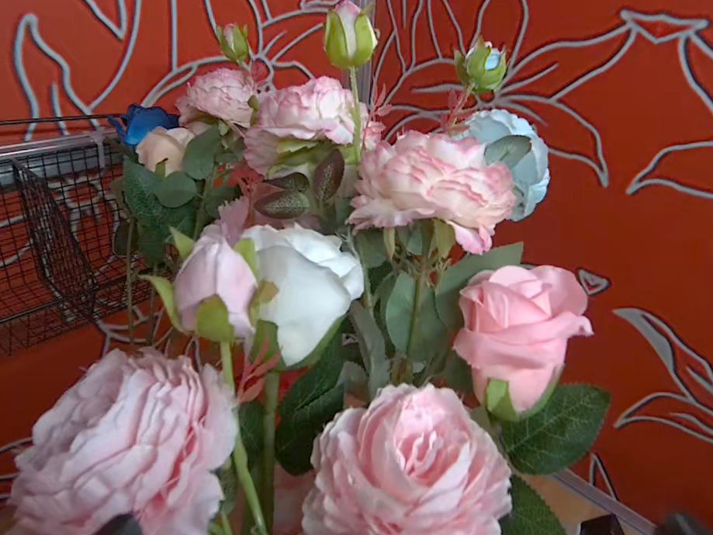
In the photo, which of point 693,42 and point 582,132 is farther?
point 582,132

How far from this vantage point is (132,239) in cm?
48.3

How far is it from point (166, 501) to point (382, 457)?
71 mm

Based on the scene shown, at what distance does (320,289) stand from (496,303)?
0.231 feet

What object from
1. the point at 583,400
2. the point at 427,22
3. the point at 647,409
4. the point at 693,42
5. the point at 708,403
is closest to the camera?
the point at 583,400

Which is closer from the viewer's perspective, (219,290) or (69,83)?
(219,290)

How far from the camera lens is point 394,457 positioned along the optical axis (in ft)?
0.585

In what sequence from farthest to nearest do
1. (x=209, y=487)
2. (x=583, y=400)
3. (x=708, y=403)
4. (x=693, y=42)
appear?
(x=708, y=403), (x=693, y=42), (x=583, y=400), (x=209, y=487)

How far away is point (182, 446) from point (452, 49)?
2.206ft

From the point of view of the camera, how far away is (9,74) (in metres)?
0.527

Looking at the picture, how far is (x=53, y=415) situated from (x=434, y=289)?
0.528ft

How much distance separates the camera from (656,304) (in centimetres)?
63.2

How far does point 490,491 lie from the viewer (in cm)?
18.4

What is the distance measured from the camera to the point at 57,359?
678mm

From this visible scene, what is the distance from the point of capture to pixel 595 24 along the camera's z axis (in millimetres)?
580

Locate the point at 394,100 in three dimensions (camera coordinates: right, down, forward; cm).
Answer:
(6.5, -25.3, 82.4)

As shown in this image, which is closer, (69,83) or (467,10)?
(69,83)

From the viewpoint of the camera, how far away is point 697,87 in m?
0.528

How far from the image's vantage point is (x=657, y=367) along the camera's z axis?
65.4 centimetres

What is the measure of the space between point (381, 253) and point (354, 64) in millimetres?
97

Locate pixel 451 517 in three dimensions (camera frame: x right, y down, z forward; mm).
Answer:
(33, 78, 178)

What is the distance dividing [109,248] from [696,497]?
814 mm

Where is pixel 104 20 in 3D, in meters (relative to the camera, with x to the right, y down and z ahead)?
(-0.266, -0.248, 0.567)
